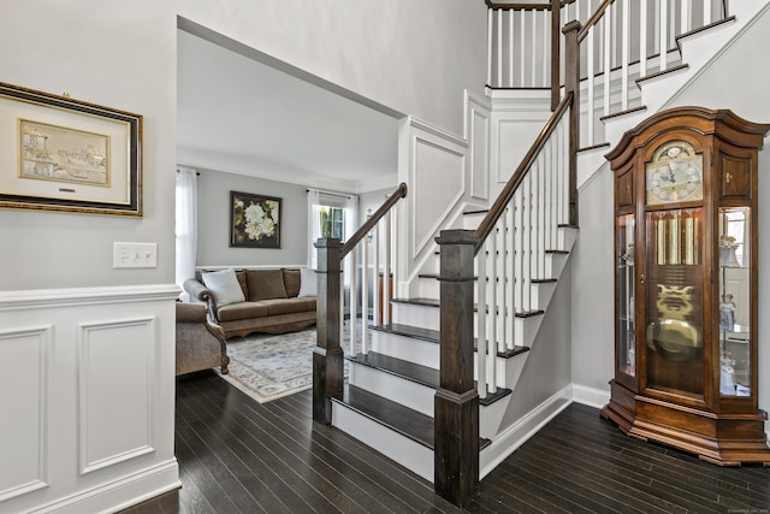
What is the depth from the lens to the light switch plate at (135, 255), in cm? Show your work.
Edges: (112, 255), (157, 255)
True size parallel to the image plane ≈ 20.3 cm
Size in the image = 157 - 112 = 45 px
Focal length ≈ 370 px
Depth = focal length · true size / size in the image = 370 · 20.3 / 45 = 166.9 cm
